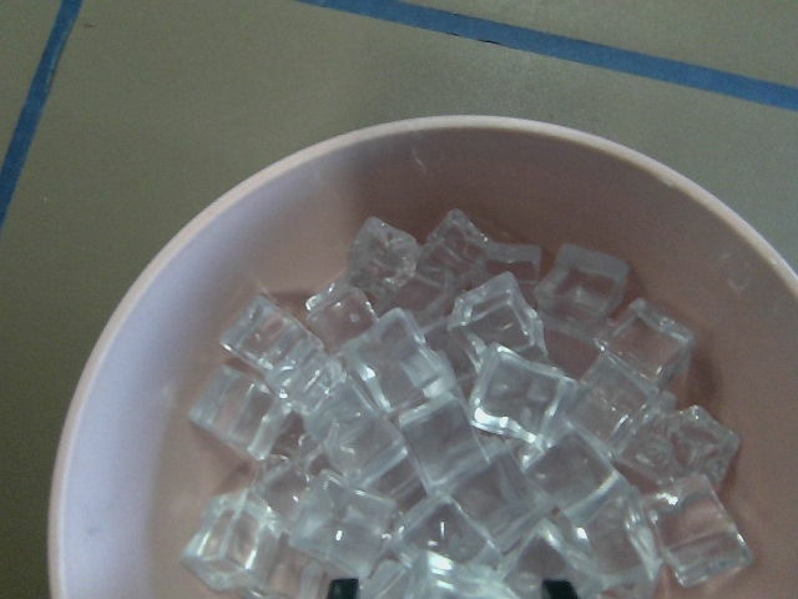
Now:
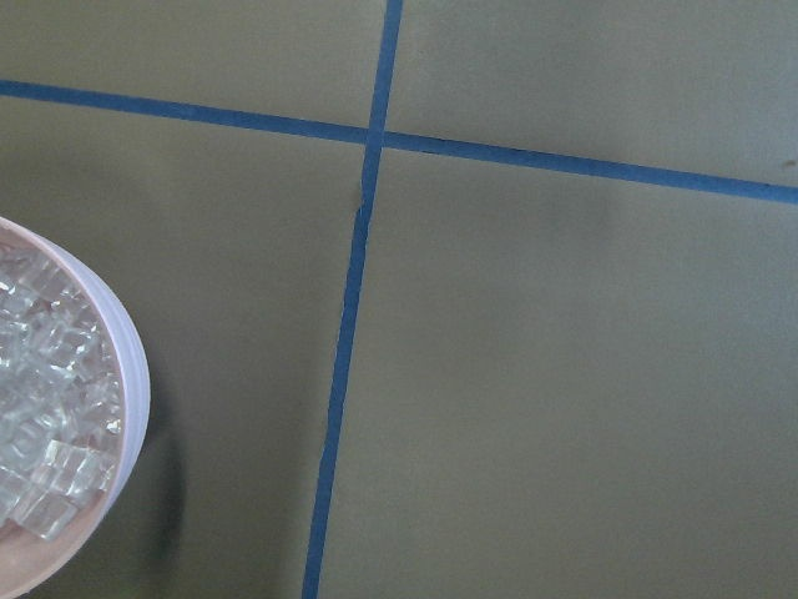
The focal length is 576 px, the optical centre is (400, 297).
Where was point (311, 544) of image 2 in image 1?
out of view
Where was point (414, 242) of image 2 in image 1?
out of view
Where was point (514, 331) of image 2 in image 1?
out of view
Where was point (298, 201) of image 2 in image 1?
out of view
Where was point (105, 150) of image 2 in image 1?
[576, 118]
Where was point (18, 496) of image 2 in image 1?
out of view
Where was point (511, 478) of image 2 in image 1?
out of view
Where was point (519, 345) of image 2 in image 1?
out of view
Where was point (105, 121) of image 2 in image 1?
[580, 77]
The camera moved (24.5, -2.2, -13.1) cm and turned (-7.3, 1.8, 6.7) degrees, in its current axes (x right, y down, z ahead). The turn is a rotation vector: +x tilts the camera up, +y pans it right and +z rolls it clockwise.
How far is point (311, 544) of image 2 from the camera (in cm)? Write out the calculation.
Match in image 1: out of view, so can't triangulate
Depth ≈ 37.1 cm
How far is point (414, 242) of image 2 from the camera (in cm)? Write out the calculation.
Match in image 1: out of view, so can't triangulate
Depth ≈ 36.6 cm
